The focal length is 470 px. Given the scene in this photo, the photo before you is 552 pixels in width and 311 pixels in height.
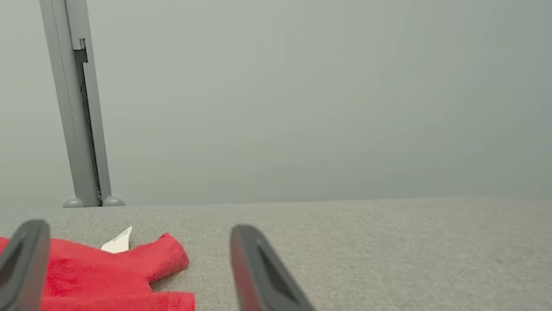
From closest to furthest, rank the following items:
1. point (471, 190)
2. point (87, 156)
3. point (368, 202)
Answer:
point (368, 202), point (87, 156), point (471, 190)

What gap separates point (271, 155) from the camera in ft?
2.469

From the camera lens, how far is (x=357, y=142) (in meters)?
0.763

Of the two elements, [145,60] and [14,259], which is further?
[145,60]

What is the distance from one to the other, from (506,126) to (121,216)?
23.37 inches

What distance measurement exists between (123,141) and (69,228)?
0.328 metres

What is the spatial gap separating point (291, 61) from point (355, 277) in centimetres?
42.5

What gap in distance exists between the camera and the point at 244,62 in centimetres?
69.9

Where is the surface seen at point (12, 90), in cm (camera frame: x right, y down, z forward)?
(-40.2, -10.9, 65.9)

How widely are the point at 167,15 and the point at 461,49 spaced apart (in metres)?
0.405

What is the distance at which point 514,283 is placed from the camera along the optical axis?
0.358 metres

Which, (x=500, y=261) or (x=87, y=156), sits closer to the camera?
(x=500, y=261)

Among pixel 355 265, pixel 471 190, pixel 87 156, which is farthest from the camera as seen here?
pixel 471 190

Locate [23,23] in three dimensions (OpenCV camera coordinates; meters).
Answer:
(-0.364, -0.200, 0.632)

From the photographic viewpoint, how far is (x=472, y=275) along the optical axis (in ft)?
1.189

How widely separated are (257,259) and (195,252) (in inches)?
10.98

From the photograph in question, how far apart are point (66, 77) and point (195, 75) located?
0.198 meters

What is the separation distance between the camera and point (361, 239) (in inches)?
15.92

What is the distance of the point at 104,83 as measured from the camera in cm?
68.1

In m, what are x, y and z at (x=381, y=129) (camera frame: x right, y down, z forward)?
(0.149, -0.035, 0.760)

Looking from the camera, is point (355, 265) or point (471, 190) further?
point (471, 190)

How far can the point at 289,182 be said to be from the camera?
2.534 feet

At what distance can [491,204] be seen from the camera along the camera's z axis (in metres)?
0.490
